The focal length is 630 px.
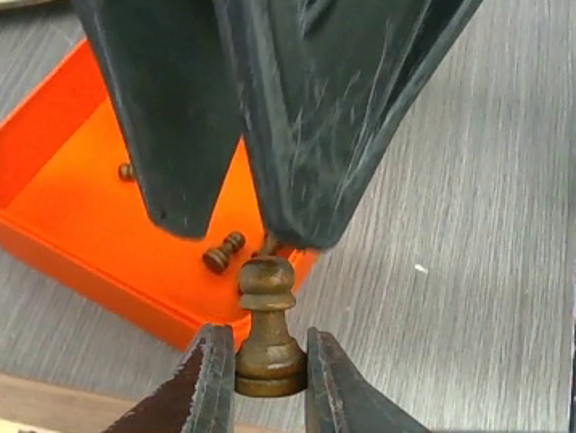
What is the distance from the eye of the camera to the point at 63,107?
39.8 cm

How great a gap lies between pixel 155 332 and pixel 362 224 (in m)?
0.146

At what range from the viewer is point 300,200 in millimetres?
103

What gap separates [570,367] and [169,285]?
0.777ft

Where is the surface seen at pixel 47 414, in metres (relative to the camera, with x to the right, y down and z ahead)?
(-0.119, 0.098, 0.303)

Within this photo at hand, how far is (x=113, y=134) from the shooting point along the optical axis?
425 millimetres

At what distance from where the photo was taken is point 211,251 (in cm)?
36.7

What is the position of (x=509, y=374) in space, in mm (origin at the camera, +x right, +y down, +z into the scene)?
(126, 90, 353)

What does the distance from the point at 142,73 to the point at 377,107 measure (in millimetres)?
63

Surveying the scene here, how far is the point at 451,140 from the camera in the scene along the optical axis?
44.3cm

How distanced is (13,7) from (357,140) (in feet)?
1.511

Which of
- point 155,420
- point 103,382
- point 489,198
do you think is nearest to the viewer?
point 155,420

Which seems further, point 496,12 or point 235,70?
point 496,12

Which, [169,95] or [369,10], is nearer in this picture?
[369,10]

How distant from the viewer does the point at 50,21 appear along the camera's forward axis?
0.481 m

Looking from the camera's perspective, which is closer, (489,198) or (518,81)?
(489,198)

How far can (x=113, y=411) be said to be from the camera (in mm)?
306

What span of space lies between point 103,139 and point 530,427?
1.036 ft

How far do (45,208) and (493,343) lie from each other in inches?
11.12

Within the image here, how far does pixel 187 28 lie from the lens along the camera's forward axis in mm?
155

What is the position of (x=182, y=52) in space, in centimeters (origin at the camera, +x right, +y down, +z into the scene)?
(-2.5, -3.9, 15.4)

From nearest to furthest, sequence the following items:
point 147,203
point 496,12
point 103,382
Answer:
1. point 147,203
2. point 103,382
3. point 496,12

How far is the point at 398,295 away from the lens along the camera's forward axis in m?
0.377
